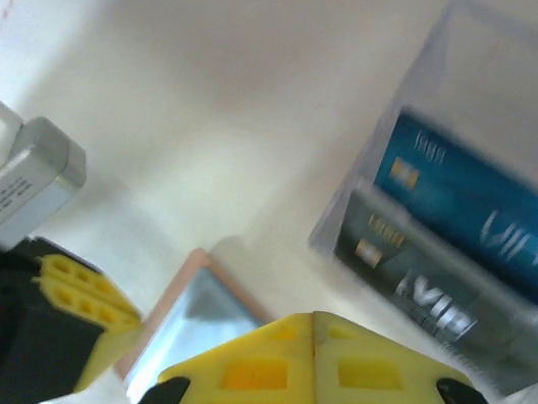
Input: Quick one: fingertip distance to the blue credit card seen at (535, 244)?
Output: approx. 80 millimeters
